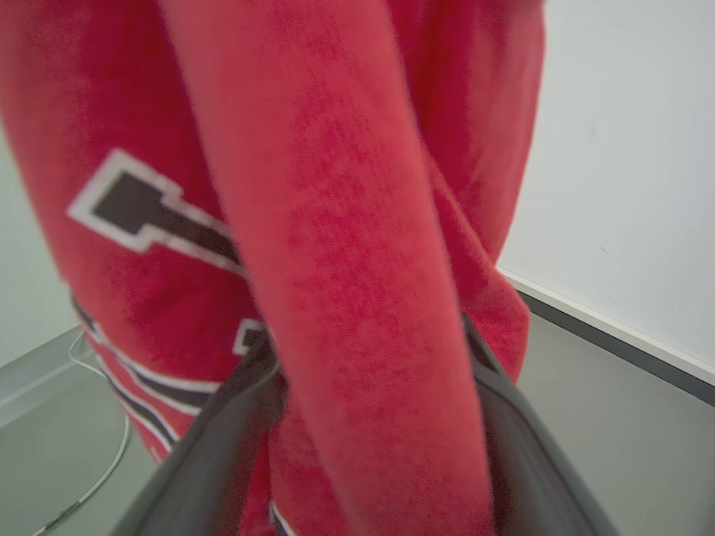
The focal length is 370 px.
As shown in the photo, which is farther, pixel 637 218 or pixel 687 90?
pixel 637 218

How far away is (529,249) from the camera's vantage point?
0.733m

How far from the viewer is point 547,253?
2.302ft

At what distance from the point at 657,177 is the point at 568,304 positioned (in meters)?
0.283

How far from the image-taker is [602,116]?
1.715 ft

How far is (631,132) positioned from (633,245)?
178 mm

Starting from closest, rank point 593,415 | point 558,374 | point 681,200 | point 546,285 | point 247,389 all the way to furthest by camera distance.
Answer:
point 247,389 < point 681,200 < point 593,415 < point 558,374 < point 546,285

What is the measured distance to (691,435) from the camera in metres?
0.487

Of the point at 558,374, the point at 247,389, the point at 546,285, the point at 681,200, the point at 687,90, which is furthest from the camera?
the point at 546,285

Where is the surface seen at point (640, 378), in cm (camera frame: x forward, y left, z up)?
(57.5, -48.1, -18.7)

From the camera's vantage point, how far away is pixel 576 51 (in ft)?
1.688

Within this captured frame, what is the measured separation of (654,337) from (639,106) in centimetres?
38.2

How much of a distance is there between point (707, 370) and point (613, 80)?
0.482 m

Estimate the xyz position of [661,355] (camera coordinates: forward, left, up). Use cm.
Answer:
(58.8, -52.9, -15.0)

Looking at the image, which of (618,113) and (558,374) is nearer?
(618,113)

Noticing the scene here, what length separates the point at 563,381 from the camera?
1.963ft

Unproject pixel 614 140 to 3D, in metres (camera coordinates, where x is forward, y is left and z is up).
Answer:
(0.522, -0.375, 0.188)

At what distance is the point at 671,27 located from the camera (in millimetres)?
419

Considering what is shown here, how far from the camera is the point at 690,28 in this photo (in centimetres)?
40.4

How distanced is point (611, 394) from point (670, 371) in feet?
0.396

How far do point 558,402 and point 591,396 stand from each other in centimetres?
5.8

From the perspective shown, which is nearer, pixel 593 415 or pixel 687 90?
pixel 687 90

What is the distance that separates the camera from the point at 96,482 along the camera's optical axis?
42.1 cm
